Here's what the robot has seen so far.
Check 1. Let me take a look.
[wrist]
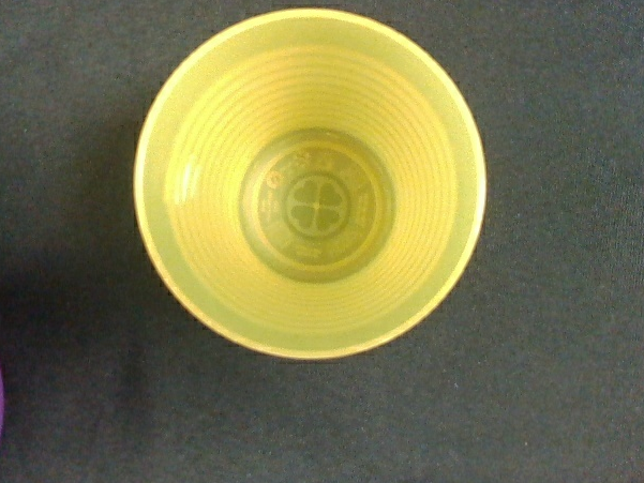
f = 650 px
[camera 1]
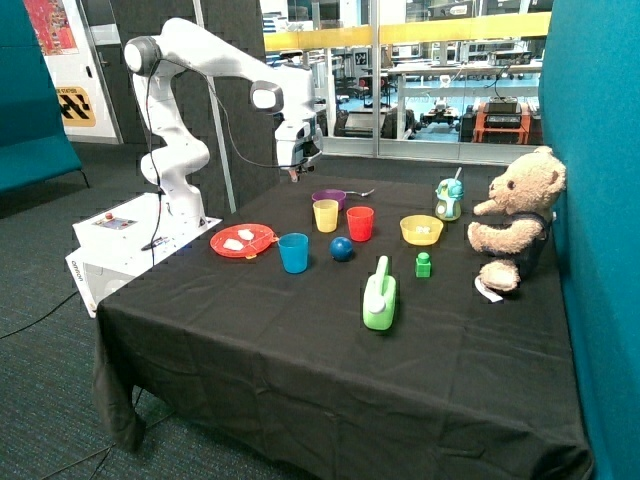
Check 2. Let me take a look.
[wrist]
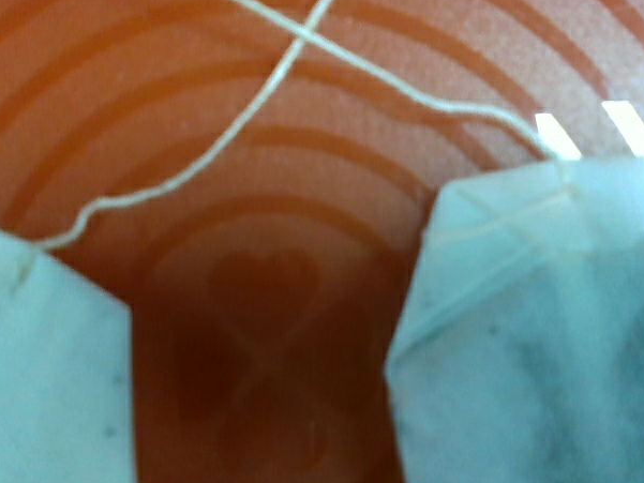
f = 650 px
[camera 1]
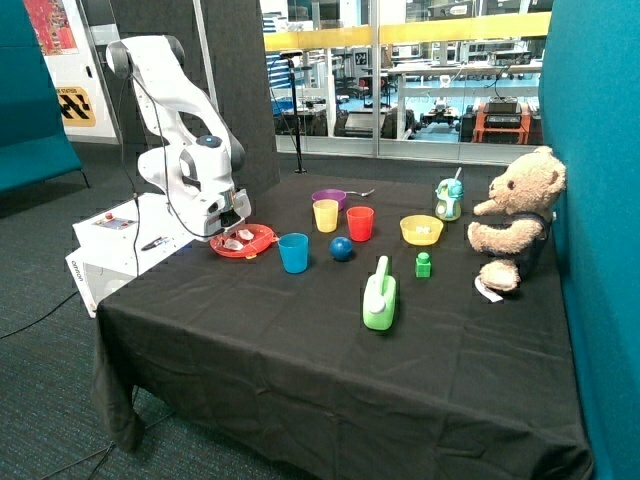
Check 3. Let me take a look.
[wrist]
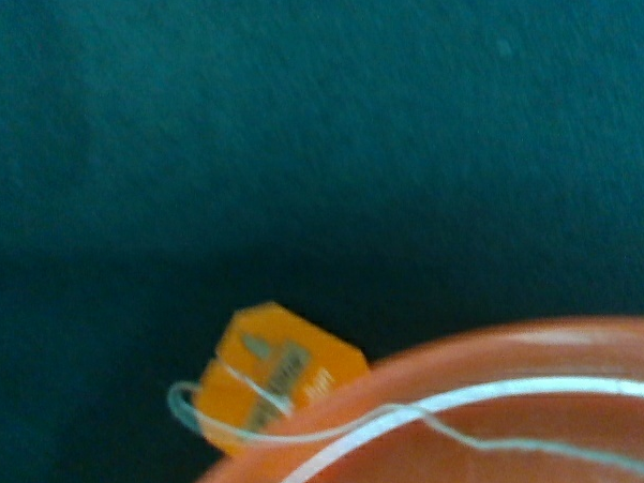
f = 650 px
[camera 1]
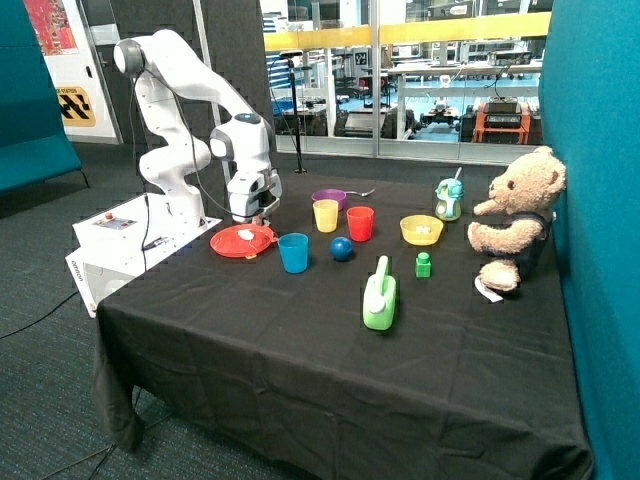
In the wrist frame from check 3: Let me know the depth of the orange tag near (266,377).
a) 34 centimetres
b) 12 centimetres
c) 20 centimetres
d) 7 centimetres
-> b) 12 centimetres
